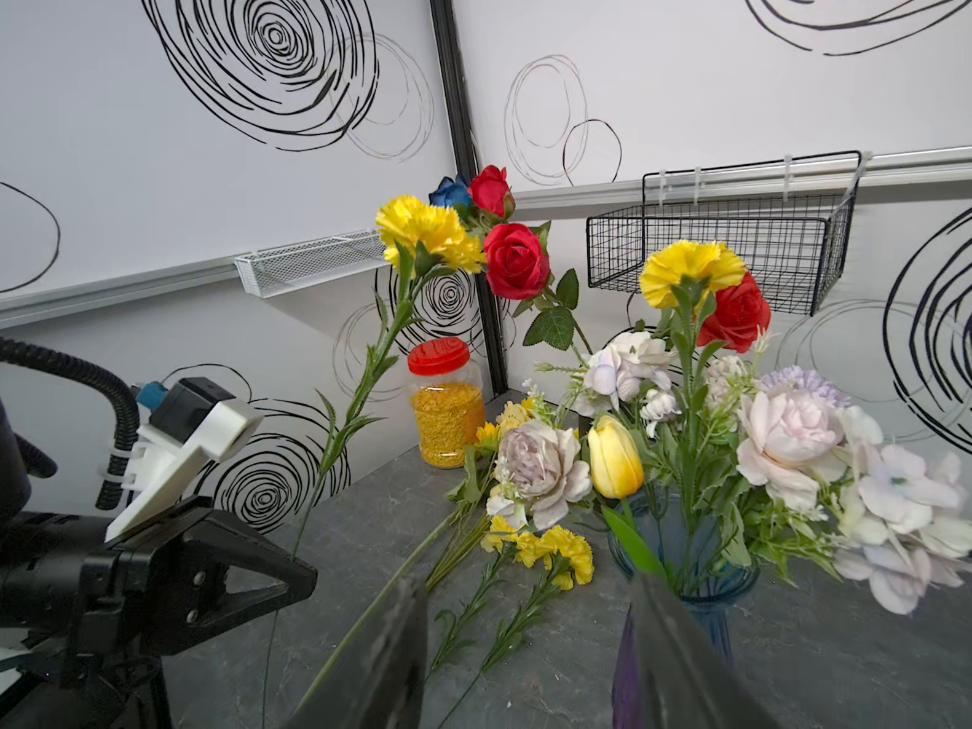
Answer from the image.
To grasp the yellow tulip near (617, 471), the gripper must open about 0.028 m.
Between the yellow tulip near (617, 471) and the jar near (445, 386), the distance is 0.517 m.
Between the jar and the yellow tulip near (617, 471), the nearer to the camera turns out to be the yellow tulip.
